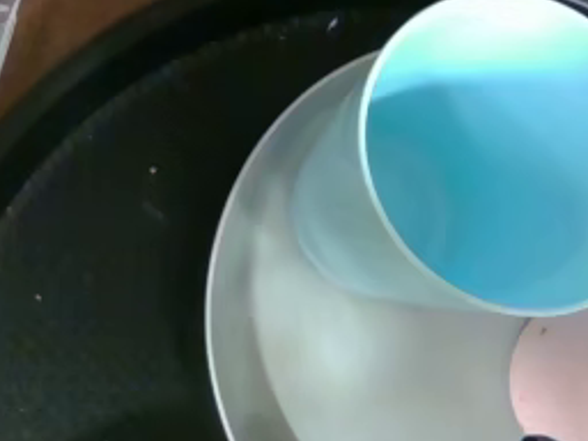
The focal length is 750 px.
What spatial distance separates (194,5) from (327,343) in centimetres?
11.9

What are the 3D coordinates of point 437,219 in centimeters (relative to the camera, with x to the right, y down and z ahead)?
(4.7, 0.0, 26.4)

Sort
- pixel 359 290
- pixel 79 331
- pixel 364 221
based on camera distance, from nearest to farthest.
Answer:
1. pixel 364 221
2. pixel 79 331
3. pixel 359 290

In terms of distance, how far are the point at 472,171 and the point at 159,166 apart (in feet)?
0.326

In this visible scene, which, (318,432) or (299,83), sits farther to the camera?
(299,83)

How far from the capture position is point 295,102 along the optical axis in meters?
0.248

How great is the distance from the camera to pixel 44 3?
0.243 m

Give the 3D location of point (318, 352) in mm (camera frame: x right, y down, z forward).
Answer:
(7, 43, 251)

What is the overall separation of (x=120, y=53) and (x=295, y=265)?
0.089 metres

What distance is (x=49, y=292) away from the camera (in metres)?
0.227

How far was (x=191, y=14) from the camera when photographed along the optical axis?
0.242 metres

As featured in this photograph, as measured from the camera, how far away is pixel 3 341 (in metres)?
0.219

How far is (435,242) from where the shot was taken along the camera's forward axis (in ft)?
0.865

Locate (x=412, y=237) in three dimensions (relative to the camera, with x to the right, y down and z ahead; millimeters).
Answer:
(39, 6, 265)

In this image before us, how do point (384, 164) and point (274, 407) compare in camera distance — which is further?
point (384, 164)

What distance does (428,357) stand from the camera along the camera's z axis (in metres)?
0.264

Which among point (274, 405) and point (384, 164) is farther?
point (384, 164)

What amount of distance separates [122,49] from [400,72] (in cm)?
8.5

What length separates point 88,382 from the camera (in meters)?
0.227

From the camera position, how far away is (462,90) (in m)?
0.230

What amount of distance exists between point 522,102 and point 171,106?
0.107m

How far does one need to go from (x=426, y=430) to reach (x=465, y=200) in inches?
3.04

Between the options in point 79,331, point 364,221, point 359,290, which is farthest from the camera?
point 359,290
